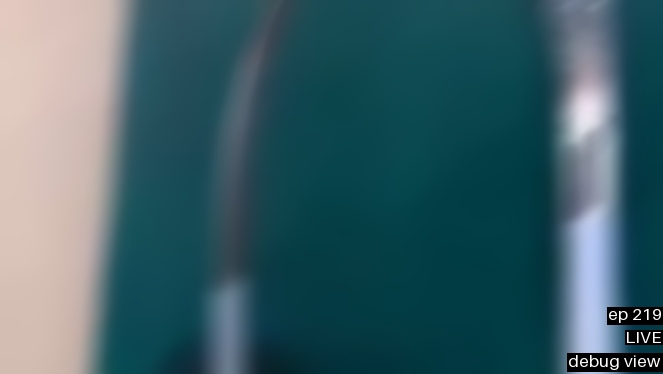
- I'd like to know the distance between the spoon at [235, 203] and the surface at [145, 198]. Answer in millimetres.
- Roughly 13 millimetres
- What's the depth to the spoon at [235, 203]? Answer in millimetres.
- Roughly 110 millimetres
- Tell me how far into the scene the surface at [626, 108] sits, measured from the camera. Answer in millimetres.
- Roughly 105 millimetres
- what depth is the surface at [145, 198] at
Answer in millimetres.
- Roughly 112 millimetres
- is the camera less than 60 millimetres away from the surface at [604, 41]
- No
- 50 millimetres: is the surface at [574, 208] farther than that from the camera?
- Yes
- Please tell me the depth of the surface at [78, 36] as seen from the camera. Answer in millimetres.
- Roughly 122 millimetres
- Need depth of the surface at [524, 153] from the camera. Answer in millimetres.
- Roughly 106 millimetres
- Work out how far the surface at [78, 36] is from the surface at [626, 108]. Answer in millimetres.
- Roughly 76 millimetres
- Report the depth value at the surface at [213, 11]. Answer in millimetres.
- Roughly 113 millimetres
